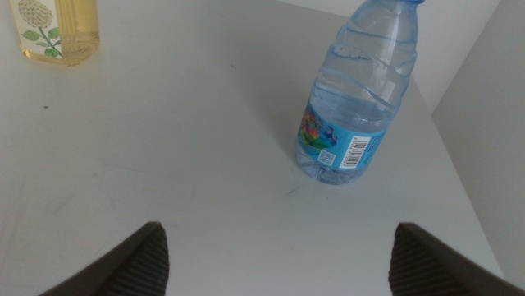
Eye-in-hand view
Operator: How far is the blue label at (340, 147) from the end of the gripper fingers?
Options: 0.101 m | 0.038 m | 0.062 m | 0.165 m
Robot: 0.165 m
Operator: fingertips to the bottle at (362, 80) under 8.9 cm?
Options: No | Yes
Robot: No
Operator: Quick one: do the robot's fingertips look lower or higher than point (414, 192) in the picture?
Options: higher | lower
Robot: lower
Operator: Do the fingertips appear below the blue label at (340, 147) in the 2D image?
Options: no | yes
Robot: yes
